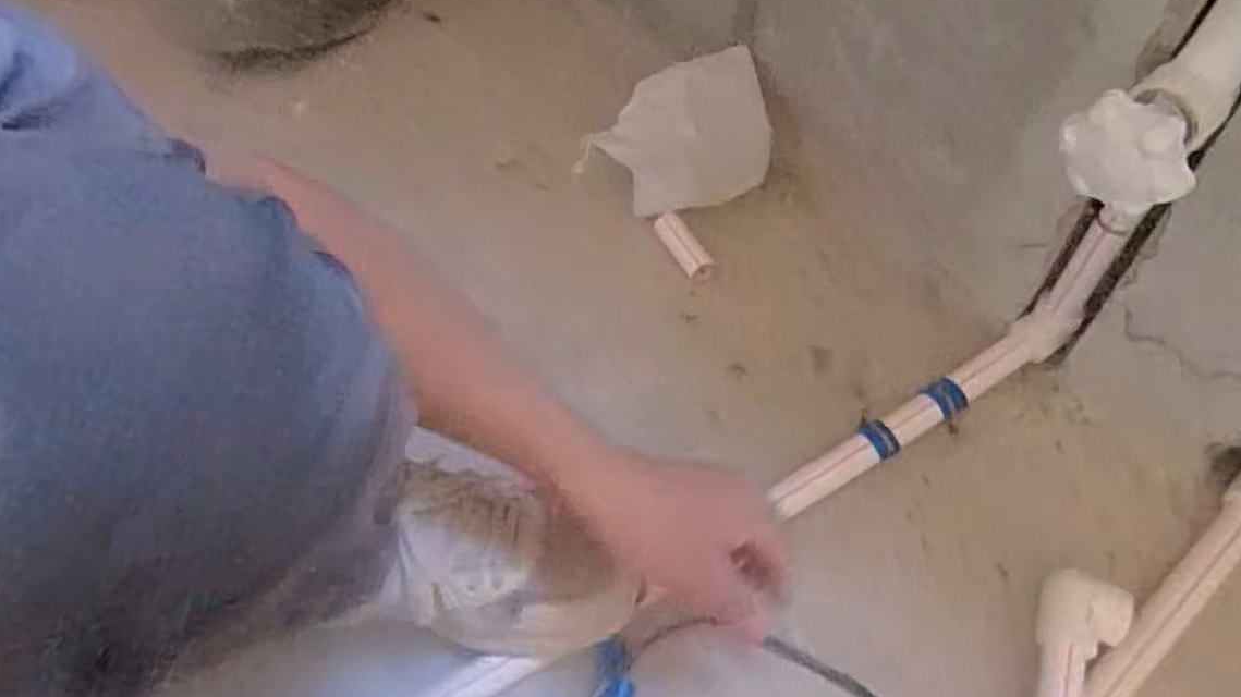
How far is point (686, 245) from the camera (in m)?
0.759
